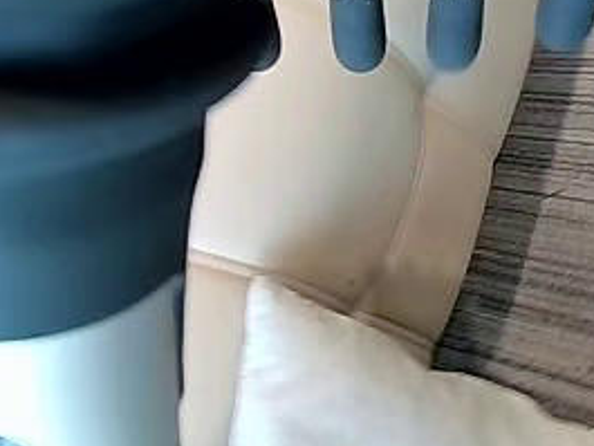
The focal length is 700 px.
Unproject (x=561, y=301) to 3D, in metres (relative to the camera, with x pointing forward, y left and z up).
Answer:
(0.647, -0.244, -0.071)

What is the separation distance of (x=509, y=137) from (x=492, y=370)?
241 mm

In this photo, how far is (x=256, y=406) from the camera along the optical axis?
40.4cm

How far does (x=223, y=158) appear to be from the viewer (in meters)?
0.442

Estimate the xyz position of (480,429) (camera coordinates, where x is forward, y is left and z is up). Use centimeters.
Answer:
(44.7, -11.6, -12.9)

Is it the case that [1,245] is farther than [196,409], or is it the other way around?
[196,409]

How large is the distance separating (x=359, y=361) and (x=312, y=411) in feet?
0.145

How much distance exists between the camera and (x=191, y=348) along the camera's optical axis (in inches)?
16.68

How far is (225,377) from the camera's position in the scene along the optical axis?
423mm

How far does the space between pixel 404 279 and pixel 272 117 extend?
0.615 feet

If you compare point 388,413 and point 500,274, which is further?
point 500,274

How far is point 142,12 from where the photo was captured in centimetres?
5.2

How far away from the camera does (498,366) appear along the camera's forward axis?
0.661 m

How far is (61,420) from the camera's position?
0.216 ft

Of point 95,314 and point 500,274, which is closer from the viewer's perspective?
point 95,314

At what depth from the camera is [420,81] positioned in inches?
21.20

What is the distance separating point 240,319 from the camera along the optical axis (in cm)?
43.1

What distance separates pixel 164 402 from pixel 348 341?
0.367 m

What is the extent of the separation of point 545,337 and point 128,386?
63.2 centimetres

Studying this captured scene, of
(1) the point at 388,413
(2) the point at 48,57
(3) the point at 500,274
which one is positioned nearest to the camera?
(2) the point at 48,57

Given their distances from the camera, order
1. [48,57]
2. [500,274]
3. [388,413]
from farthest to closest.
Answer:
[500,274], [388,413], [48,57]

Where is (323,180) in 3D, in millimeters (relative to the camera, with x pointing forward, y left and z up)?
(469, -18, 29)

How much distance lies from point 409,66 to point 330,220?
139mm
